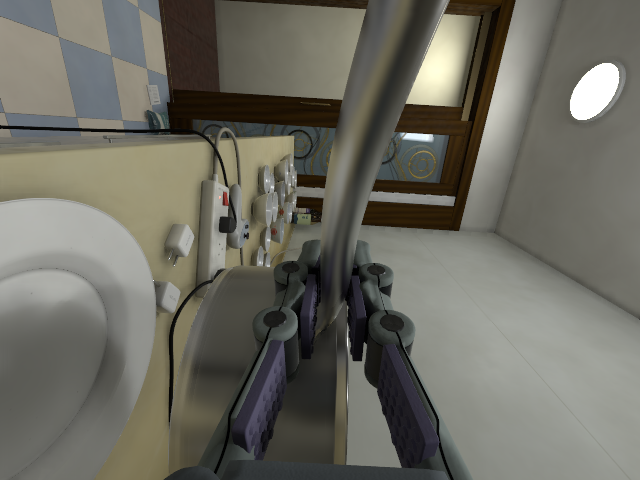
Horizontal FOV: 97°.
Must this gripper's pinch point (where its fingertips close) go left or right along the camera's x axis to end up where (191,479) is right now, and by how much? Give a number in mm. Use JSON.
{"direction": "left", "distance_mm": 31}

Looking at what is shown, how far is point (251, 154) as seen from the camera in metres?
0.87

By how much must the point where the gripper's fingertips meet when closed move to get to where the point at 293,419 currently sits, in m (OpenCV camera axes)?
(-0.020, 0.075, 0.007)

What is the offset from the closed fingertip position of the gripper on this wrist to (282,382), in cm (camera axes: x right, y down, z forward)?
(-1.8, 2.7, -5.1)

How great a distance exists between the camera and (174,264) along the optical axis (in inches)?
16.53

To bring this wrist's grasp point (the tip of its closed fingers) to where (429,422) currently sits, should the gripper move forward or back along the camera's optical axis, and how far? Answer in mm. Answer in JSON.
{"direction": "back", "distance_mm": 75}

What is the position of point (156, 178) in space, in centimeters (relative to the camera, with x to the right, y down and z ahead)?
(-22.2, -8.3, 38.4)

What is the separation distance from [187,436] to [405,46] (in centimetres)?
18.4

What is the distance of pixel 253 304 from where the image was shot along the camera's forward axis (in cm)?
17.7

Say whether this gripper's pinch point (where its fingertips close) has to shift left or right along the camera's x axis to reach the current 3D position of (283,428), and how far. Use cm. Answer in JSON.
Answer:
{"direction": "left", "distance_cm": 2.5}

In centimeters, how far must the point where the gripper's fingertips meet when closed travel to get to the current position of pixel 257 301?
6.5

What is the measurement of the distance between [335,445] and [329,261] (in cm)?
10.7

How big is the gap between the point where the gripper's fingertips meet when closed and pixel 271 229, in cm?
105.3

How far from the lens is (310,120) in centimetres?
195.6

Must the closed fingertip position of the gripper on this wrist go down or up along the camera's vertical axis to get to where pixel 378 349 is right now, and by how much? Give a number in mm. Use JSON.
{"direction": "down", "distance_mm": 17}

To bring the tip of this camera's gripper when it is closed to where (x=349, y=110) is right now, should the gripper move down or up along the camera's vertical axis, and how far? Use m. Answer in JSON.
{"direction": "up", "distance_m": 0.046}

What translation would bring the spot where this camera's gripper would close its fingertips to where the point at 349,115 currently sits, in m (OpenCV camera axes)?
(0.000, -0.045, -0.077)

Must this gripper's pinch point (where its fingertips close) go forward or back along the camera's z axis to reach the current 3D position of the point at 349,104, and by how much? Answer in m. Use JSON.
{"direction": "back", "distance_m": 0.077}

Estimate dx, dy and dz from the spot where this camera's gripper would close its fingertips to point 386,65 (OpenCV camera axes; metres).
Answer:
(0.005, -0.049, -0.088)
